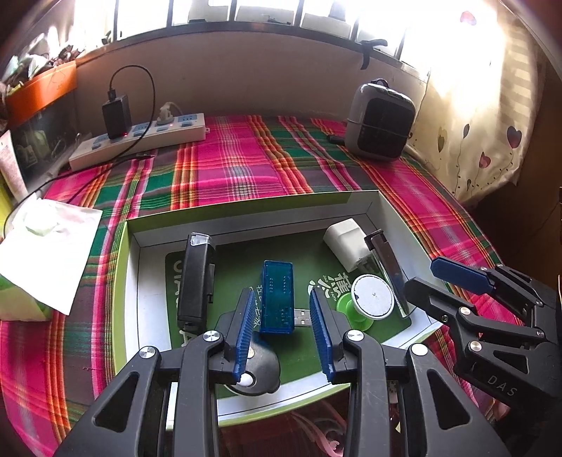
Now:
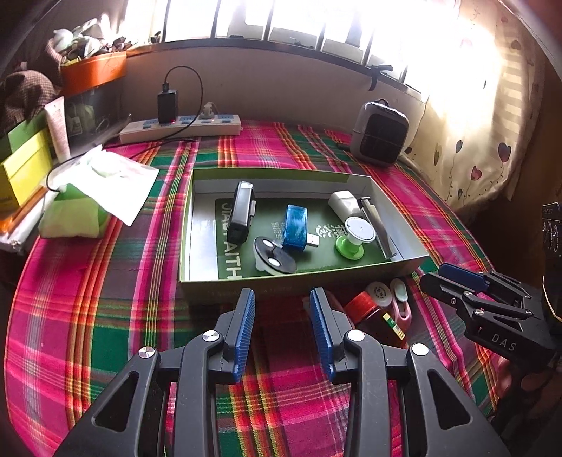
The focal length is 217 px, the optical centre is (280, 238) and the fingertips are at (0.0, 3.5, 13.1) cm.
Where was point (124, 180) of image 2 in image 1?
[61, 238]
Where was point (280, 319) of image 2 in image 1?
[263, 436]
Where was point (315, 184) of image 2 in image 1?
[304, 212]
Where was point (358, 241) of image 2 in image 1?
[370, 318]
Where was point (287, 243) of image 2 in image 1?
[266, 331]
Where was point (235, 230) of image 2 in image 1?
[187, 325]
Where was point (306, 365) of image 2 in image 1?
out of view
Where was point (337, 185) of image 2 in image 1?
[335, 209]
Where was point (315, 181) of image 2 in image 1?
[304, 208]
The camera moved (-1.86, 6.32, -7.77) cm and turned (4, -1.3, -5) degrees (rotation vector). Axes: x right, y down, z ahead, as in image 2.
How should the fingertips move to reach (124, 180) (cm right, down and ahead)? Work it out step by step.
In image 1: (61, 238)
Lens distortion: too large to triangulate
Depth ≈ 21.6 cm
Right of the camera ≈ -19.8 cm
Down from the camera ≈ -7.4 cm
Offset = (right, down, depth) − fingertips = (-19.8, -7.4, 21.6) − (0.0, 3.5, 13.1) = (-19.8, -10.9, 8.5) cm
Is that point where the fingertips would close? no
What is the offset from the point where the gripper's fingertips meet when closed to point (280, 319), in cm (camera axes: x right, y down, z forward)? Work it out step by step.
In image 1: (263, 436)
Lens distortion: too large to triangulate
Depth ≈ 16.3 cm
Right of the camera ≈ 0.0 cm
Down from the camera ≈ 6.4 cm
Offset = (right, down, depth) − fingertips = (0.0, 6.4, 16.3) − (0.0, 3.5, 13.1) = (0.0, 2.9, 3.2) cm
Is that point where the fingertips would close? no
